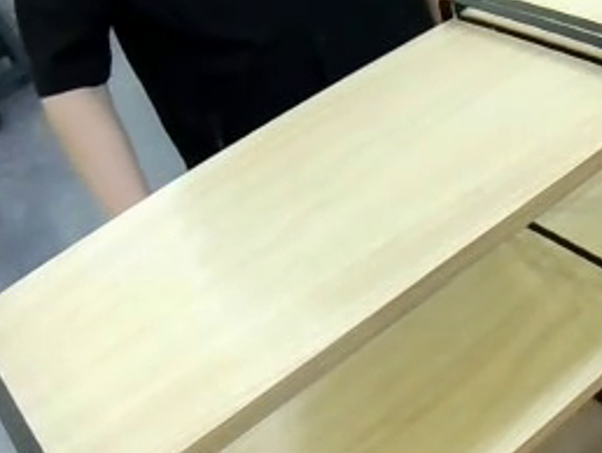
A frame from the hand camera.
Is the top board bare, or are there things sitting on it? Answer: The top board is bare, with nothing sitting on it.
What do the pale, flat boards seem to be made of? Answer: They seem to be made of light-colored wood or a wood-look material.
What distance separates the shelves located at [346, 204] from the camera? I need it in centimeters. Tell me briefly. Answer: The shelves located at [346, 204] sits about 45.7 centimeters away.
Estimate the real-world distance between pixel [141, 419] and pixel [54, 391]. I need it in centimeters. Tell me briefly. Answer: Straight line: 5.9 centimeters.
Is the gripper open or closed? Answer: Can't tell, no gripper is visible
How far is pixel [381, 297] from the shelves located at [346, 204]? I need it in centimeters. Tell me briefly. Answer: About 8.0 centimeters.
